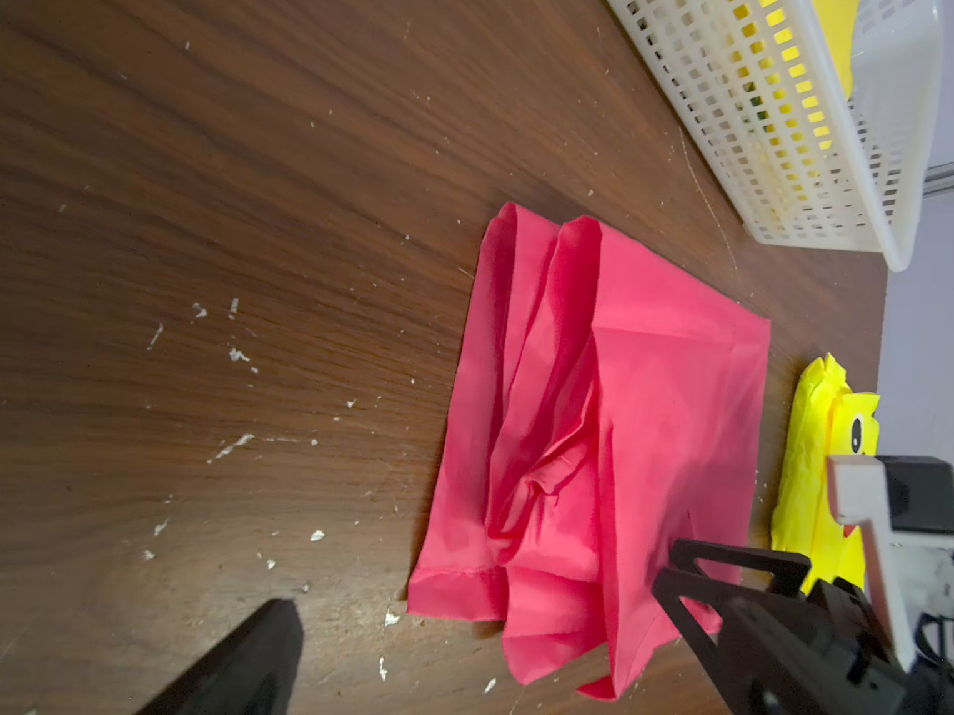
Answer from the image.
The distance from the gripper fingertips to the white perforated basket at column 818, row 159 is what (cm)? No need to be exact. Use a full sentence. The straight-line distance between the gripper tips and the white perforated basket at column 818, row 159 is 31 cm.
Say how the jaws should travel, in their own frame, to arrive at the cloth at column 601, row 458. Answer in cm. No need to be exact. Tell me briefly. Shift 5 cm right, 5 cm down and 12 cm forward.
